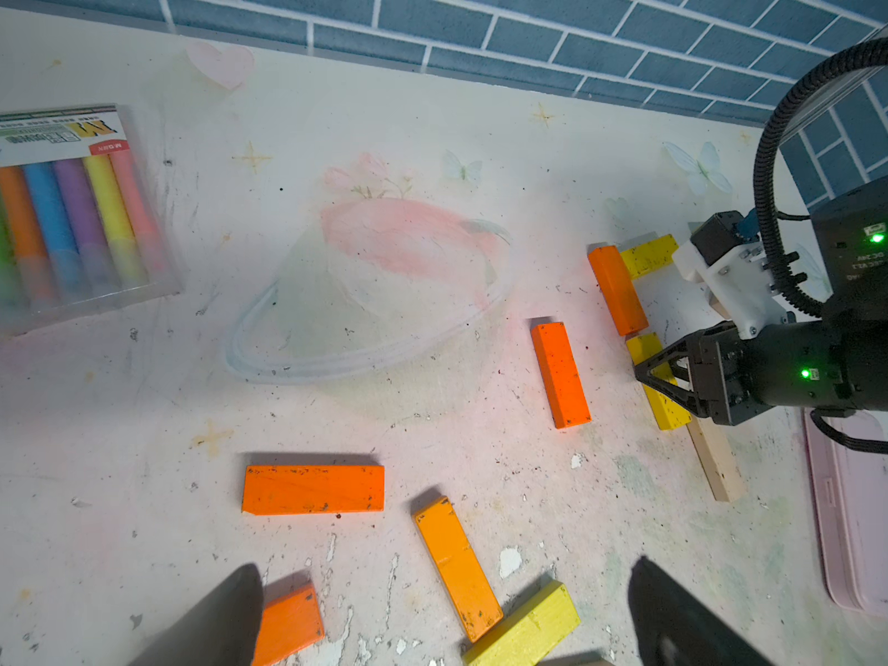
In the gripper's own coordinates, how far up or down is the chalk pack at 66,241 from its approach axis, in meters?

It's 0.040 meters up in the gripper's frame.

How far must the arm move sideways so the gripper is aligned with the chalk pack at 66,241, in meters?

Around 0.248 meters left.

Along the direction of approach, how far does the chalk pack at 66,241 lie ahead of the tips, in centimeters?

18.8 centimeters in the pointing direction.

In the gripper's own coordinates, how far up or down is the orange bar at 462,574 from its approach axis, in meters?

It's 0.159 meters down.

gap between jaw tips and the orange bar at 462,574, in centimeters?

Distance is 19.2 centimeters.

